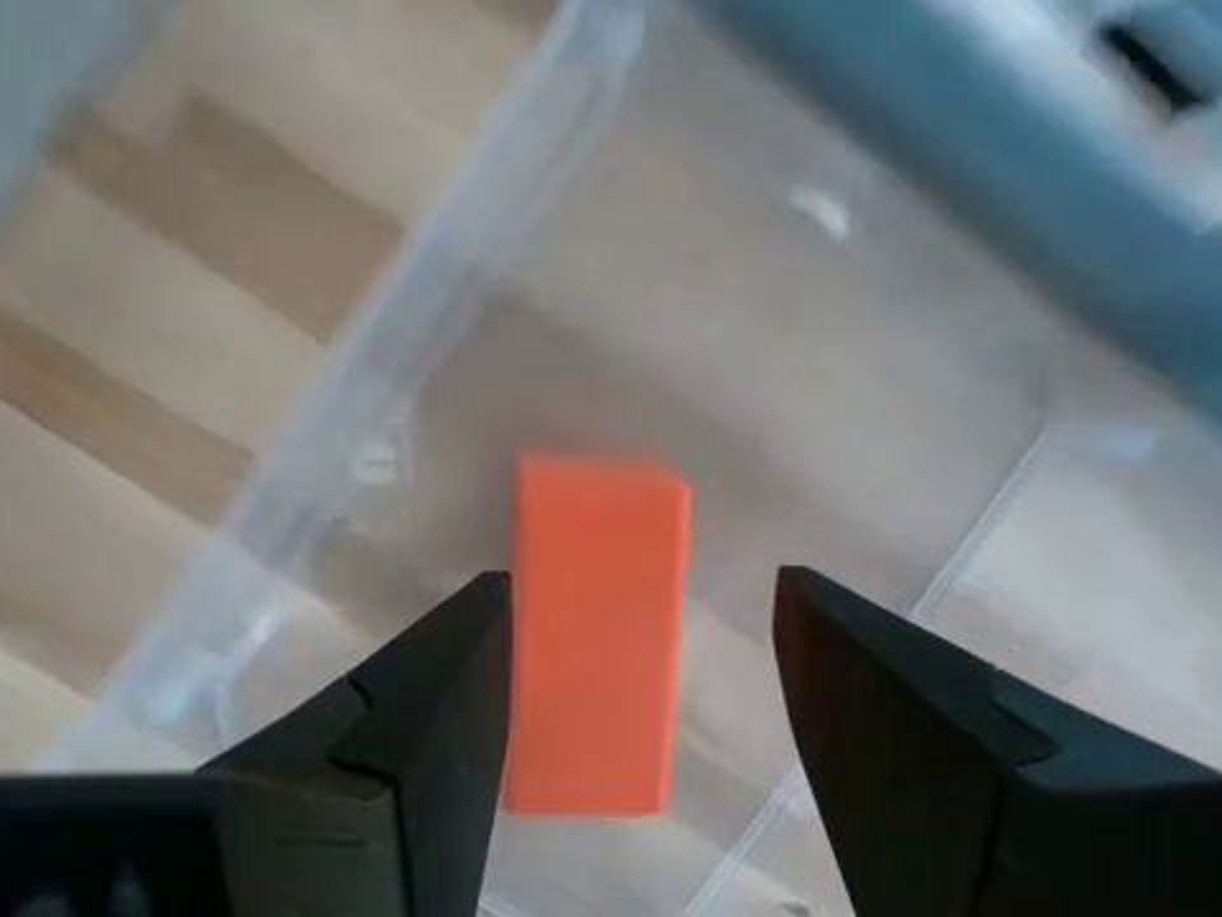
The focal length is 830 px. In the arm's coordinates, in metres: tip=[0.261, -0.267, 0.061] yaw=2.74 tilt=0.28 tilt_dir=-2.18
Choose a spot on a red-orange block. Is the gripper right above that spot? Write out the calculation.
Red-orange block: pixel (599, 668)
Spot straight below the gripper: (626, 554)
Offset right in the picture ~ -0.005 m
Offset up in the picture ~ -0.019 m
Picture right, in the arm's axes = (cos(yaw), sin(yaw)) = (cos(2.74), sin(2.74)) = (-0.920, 0.391)
Picture up, in the arm's axes = (-sin(yaw), cos(yaw)) = (-0.391, -0.920)
Move = offset right * picture right + offset up * picture up = -0.005 * (-0.920, 0.391) + (-0.019) * (-0.391, -0.920) = (0.012, 0.016) m
Target = tip + move = (0.261, -0.267) + (0.012, 0.016) = (0.273, -0.251) m
Length of the move = sqrt(0.012**2 + 0.016**2) = 0.02000 m
Lined up (within 0.02 m)? 0.02000 >= 0.02, so no
